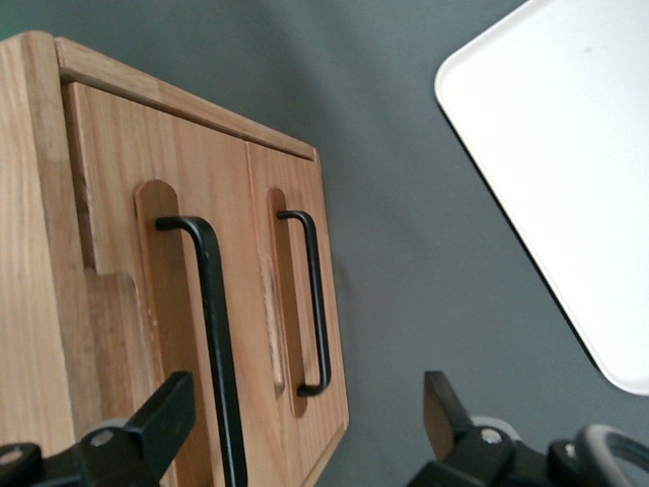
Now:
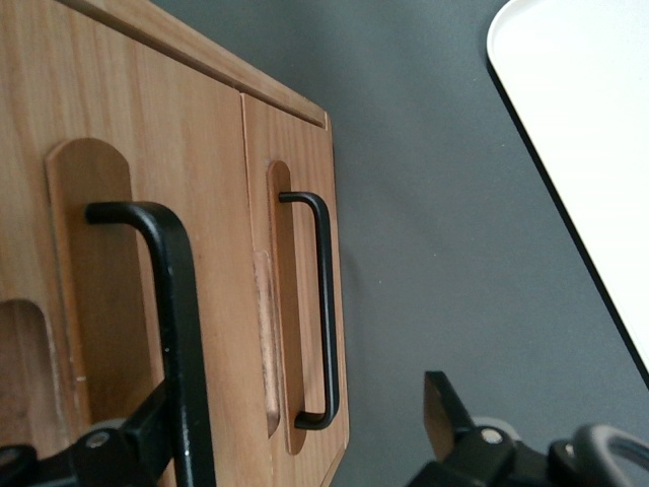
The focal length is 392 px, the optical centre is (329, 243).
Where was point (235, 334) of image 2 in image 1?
[247, 314]
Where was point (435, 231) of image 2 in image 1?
[408, 239]
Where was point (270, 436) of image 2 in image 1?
[277, 399]
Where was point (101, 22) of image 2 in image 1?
[159, 109]
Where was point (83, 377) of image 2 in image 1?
[156, 323]
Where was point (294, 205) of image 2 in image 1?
[289, 221]
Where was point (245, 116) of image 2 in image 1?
[249, 157]
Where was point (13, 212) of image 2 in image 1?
[120, 223]
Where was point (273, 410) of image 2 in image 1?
[279, 381]
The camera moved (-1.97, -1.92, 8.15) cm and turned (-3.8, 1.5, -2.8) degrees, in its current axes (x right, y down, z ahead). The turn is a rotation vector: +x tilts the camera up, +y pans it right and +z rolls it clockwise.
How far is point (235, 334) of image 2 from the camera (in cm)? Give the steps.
Same point in image 1: (247, 314)
Lens distortion: small
Without the rotation = (247, 314) rotated by (3.8, -1.5, 2.8) degrees = (234, 283)
Disparity in y = 283 - 334 = -51 px
Pixels from centre = 283 - 243 = 40 px
Depth = (focal length * move down - pixels from centre * move ahead) / disparity = (392 * (-1.92) - 40 * 8.15) / (-51) = (-752.64 - 326) / (-51) = -1078.64 / (-51) = 21.1 cm
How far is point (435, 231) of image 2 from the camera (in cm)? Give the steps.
Same point in image 1: (408, 239)
Lens distortion: small
Without the rotation = (408, 239) rotated by (3.8, -1.5, 2.8) degrees = (398, 217)
Disparity in x = 398 - 435 = -37 px
Pixels from centre = 398 - 329 = 69 px
Depth = (focal length * move right - pixels from centre * move ahead) / disparity = (392 * (-1.97) - 69 * 8.15) / (-37) = (-772.24 - 562.35) / (-37) = -1334.59 / (-37) = 36.1 cm
